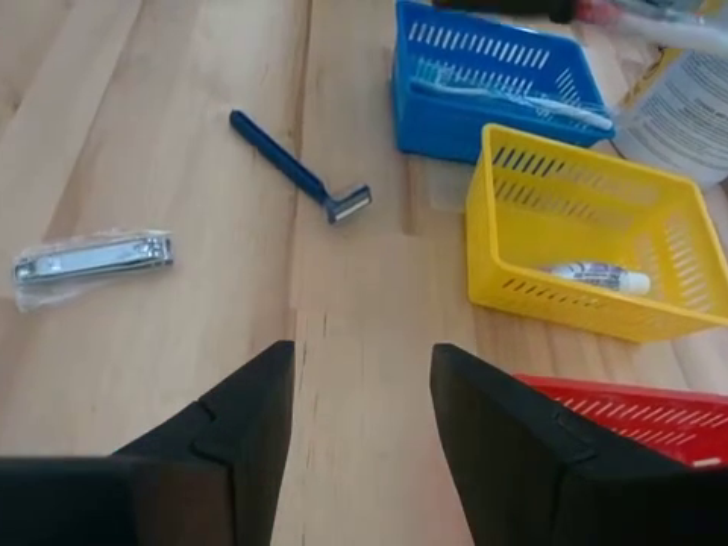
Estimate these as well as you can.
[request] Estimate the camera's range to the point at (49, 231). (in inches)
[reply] 10.2 inches
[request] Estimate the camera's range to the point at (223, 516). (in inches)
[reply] 2.2 inches
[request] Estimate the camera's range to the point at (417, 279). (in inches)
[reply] 12.2 inches
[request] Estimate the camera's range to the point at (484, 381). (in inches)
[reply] 3.3 inches
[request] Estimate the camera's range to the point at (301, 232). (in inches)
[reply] 12.0 inches
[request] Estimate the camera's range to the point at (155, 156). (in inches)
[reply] 12.0 inches
